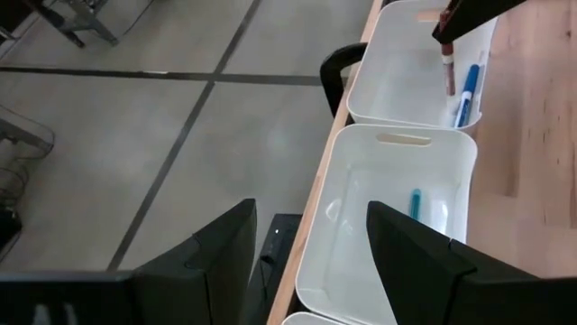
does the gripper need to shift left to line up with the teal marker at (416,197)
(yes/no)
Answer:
no
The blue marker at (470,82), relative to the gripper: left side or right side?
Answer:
right
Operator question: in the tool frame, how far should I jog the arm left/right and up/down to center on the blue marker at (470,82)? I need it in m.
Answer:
right by 0.220 m; up by 0.028 m
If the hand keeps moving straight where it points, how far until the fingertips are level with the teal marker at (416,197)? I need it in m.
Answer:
0.201 m
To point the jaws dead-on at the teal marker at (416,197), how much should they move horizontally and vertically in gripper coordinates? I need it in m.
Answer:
right by 0.131 m; down by 0.090 m
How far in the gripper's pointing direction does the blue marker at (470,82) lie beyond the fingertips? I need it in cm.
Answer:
29.0 cm
